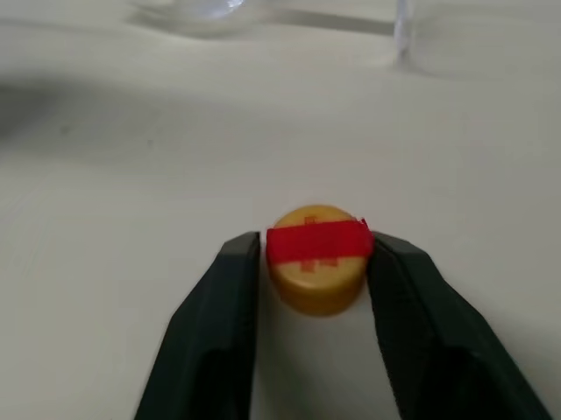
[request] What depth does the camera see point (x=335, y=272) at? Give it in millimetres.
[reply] 87 mm
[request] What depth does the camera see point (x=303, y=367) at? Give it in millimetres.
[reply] 89 mm
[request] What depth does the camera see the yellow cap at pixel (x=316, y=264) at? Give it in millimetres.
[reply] 89 mm
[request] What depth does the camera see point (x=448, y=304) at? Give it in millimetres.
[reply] 65 mm
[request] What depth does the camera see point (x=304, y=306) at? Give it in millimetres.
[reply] 93 mm
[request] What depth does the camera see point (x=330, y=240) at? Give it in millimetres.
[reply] 92 mm
